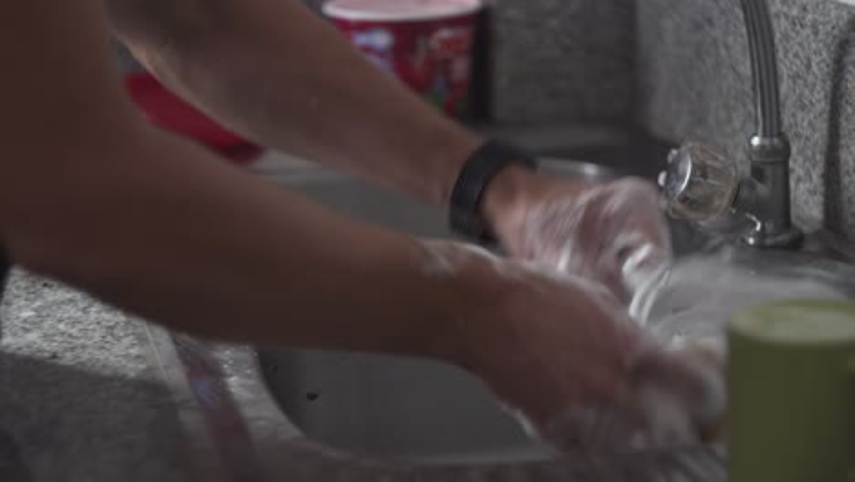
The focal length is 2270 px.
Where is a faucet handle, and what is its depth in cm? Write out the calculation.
Pixel: (698, 183)
Opposite edges: (669, 159), (729, 209)
Size in the image = sqrt((729 - 669)^2 + (209 - 159)^2) = 78 px
Physical size: about 5.2 cm
Depth = focal length * physical size / size in the image = 2270 * 5.2 / 78 = 151.3 cm
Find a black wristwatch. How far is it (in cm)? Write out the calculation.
Pixel: (479, 185)
Opposite edges: (457, 232), (503, 145)
Size in the image = sqrt((503 - 457)^2 + (232 - 145)^2) = 98 px
Physical size: about 6.5 cm
Depth = focal length * physical size / size in the image = 2270 * 6.5 / 98 = 150.6 cm
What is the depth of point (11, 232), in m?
1.128
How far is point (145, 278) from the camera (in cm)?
114.2
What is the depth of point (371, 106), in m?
1.488
